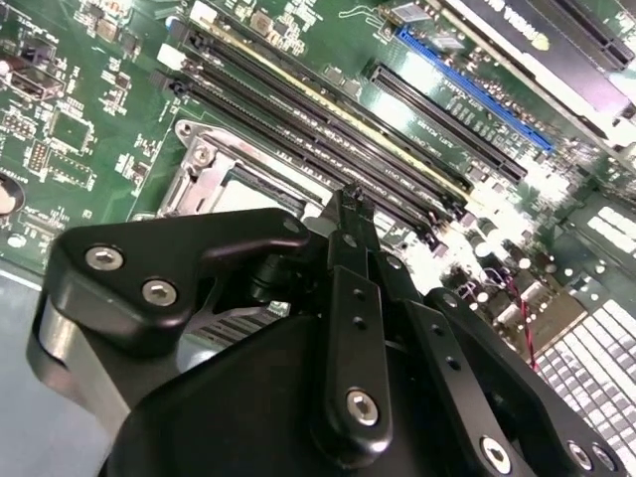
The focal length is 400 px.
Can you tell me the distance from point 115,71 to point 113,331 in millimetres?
144

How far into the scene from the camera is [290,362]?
0.077 m

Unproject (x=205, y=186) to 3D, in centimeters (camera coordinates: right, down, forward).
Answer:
(-5.3, -2.3, 18.8)

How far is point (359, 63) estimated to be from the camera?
0.171 meters

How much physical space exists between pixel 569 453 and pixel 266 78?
0.528ft

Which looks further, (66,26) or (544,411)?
(66,26)

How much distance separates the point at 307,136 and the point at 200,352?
0.150 meters

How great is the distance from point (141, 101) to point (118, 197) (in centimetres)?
5.1

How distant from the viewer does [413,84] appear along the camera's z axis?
176 mm

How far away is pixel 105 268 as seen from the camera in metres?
0.072

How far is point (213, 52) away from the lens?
0.162 meters

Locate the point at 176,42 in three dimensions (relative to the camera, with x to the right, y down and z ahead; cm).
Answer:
(-5.5, -7.6, 15.3)

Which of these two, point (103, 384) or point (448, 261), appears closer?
point (103, 384)

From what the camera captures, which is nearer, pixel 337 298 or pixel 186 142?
pixel 337 298

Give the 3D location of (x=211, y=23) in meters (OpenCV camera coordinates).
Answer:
(-0.040, -0.080, 0.146)

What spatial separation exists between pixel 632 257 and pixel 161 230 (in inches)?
7.66

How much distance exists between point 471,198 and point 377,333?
0.383 ft

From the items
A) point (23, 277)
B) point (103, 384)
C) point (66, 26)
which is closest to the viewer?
point (103, 384)

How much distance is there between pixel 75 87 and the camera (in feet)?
0.567

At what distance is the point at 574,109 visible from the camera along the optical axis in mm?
113

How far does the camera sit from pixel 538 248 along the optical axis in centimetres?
21.8

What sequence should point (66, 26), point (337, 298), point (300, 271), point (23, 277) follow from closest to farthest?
point (337, 298)
point (300, 271)
point (66, 26)
point (23, 277)

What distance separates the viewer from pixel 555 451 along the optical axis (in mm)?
76
